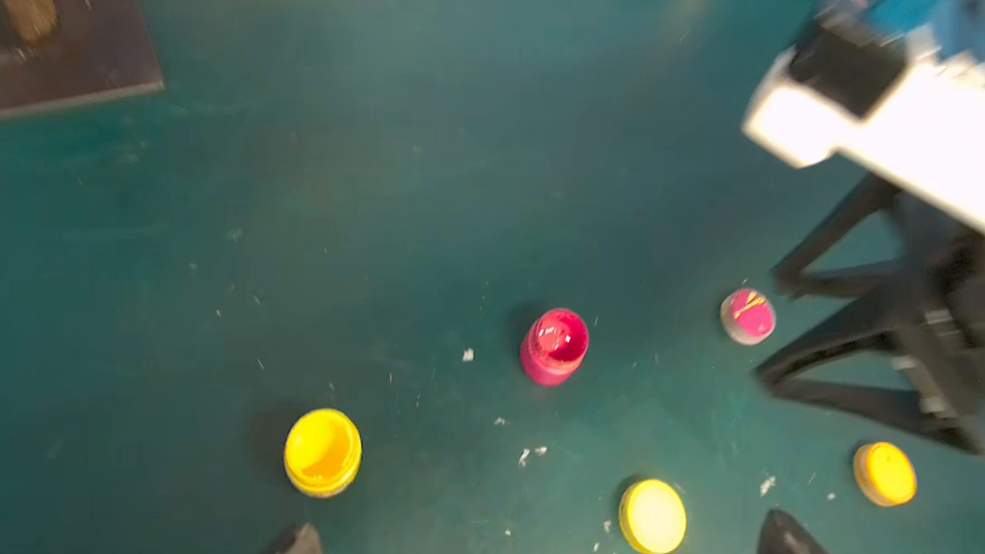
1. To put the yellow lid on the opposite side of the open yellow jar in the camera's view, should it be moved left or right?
left
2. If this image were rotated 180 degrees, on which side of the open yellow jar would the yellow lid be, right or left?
left
